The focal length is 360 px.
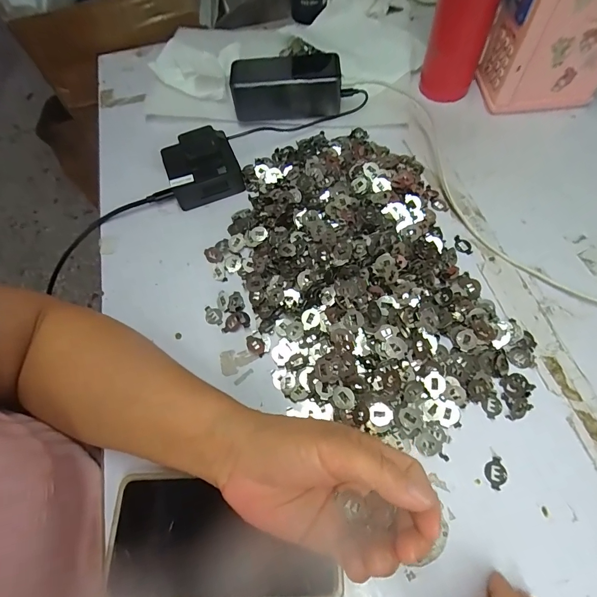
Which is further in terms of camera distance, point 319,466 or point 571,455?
point 571,455

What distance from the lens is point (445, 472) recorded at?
11.05 inches

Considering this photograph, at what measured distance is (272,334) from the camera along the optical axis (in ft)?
1.11

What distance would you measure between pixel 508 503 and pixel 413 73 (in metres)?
0.51

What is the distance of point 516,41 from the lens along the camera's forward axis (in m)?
0.40

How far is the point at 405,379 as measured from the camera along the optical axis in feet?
0.99

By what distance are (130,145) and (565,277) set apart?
0.60 meters

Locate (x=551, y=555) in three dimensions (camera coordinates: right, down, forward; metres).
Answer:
(0.177, 0.181, 0.254)

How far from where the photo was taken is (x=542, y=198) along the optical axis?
1.294 ft

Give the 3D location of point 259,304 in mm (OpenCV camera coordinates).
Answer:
(-38, 6, 350)

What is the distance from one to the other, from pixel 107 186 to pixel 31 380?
19.44 inches

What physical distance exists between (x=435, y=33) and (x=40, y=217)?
1.60m

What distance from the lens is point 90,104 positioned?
0.65 metres

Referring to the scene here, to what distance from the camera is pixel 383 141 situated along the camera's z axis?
1.461 ft

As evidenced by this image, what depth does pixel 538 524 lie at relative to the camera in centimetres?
26.3

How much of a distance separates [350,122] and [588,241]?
29.8cm

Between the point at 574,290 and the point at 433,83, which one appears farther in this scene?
the point at 433,83

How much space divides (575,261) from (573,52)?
0.24 m

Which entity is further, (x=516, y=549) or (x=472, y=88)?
(x=472, y=88)

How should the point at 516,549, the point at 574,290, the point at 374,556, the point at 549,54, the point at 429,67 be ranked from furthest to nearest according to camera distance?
1. the point at 429,67
2. the point at 549,54
3. the point at 574,290
4. the point at 516,549
5. the point at 374,556

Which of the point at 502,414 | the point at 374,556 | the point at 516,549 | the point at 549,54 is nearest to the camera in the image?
the point at 374,556

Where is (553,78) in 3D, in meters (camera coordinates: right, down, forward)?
(0.297, -0.256, 0.422)

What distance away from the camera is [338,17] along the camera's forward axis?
1.787 ft
